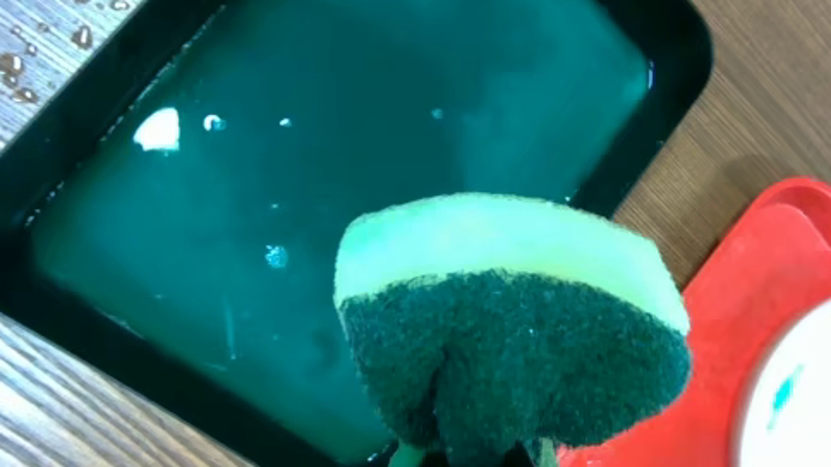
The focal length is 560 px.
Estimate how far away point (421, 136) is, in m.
0.256
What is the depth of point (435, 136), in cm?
25.8
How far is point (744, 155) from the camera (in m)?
0.319
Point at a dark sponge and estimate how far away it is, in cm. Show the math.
Location: (505, 357)
Edges: (370, 395), (661, 321)
Apparent span = √((661 - 370)² + (395 - 321)²) = 300 px
Real span ≈ 4.0 cm
Distance from the camera = focal length · real span / apparent span = 560 · 4.0 / 300 = 7.5 cm
